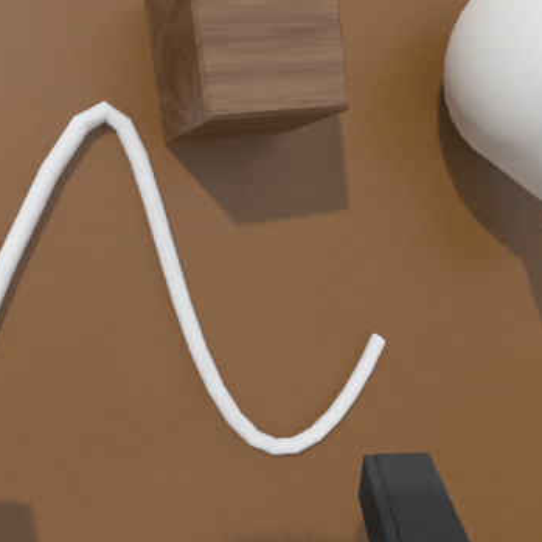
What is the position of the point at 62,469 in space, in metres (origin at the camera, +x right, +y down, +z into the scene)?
(-0.053, 0.051, 0.155)

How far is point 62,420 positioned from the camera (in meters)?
0.154

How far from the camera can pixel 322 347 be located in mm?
185

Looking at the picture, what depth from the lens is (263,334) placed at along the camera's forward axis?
0.580ft

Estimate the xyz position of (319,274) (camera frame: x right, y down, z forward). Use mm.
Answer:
(14, 1, 184)

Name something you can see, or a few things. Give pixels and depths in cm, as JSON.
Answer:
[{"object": "block", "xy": [246, 41], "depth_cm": 13.5}]

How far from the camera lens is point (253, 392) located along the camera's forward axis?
176 millimetres

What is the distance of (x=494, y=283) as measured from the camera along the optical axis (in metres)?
0.211

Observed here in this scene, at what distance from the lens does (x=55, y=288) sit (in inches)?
6.01

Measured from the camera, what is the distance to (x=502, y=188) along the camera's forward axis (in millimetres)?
210

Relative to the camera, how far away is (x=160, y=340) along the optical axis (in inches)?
6.47
